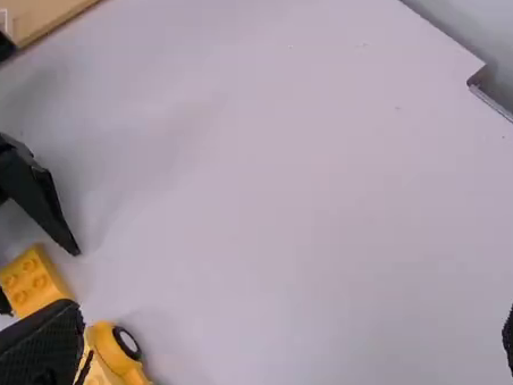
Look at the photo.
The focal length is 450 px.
Operator: What is the depth gap between the gripper fingertips and the block seen at column 32, row 282, along the approach direction only?
Robot: Approximately 6.9 inches.
Operator: What side-to-side motion aligns the claw with the block seen at column 32, row 282?
Robot: Left 7.4 inches.
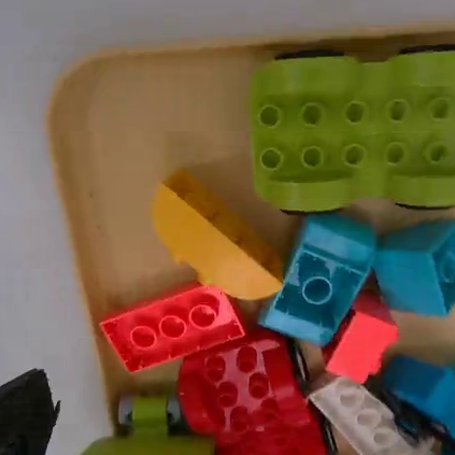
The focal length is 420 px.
Operator: What is the depth gap between the gripper fingertips and the smaller yellow curved block seen at column 205, row 235, along the approach direction only?
Robot: Approximately 3.2 inches.
Operator: What side-to-side motion aligns the claw with the smaller yellow curved block seen at column 205, row 235?
Robot: Left 0.8 inches.
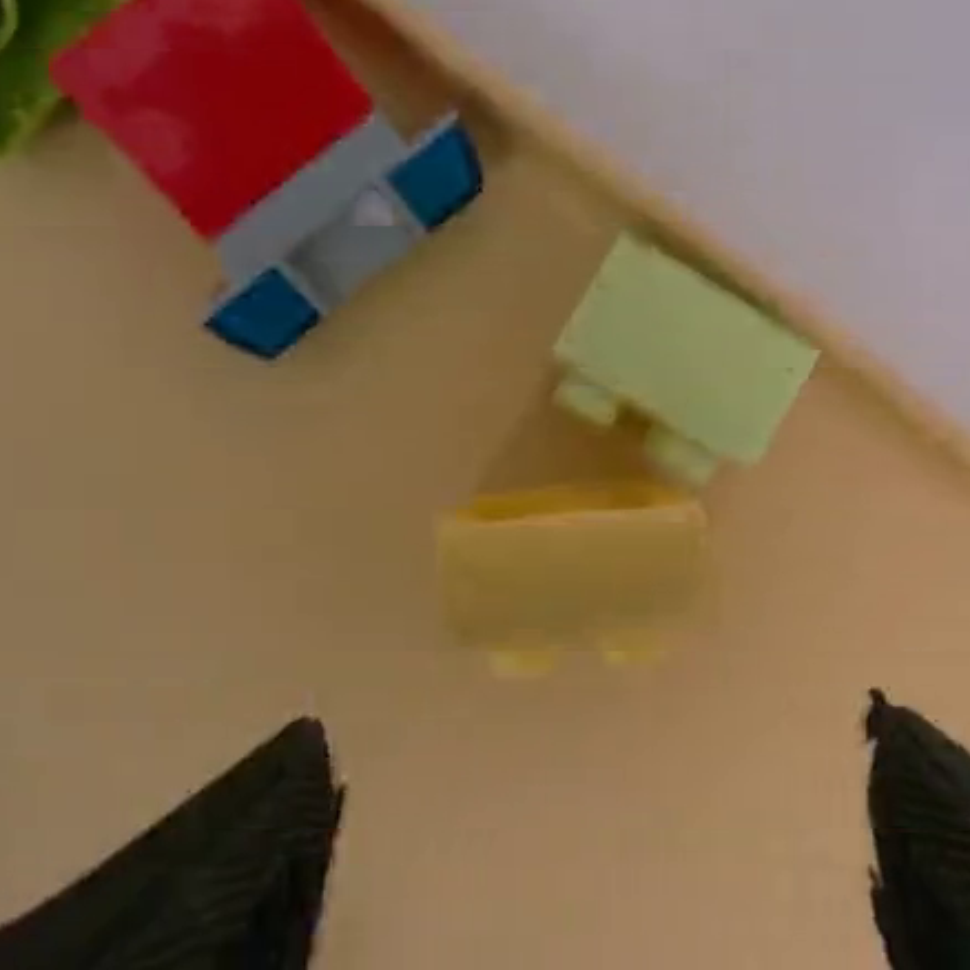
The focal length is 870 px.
Operator: What is the depth gap between the gripper fingertips and the pale green block seen at column 656, row 333, along the approach direction only?
Robot: Approximately 1.7 inches.
Operator: What side-to-side motion aligns the claw with the tray seen at column 153, row 539?
Robot: Left 3.0 inches.
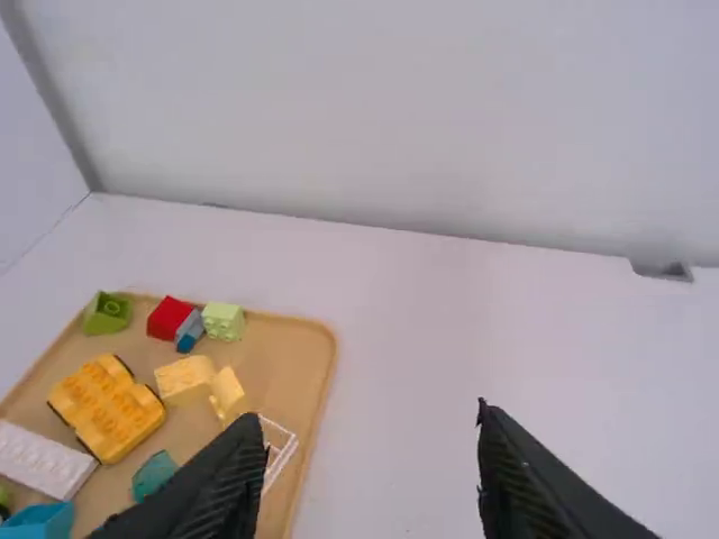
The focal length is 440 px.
Operator: What is the depth gap between the gripper fingertips and the light yellow block seen at column 183, row 381, along the approach direction only?
Robot: Approximately 8.7 inches.
Operator: What side-to-side motion aligns the claw with the long white studded block seen at column 34, row 460?
Robot: Left 10.0 inches.
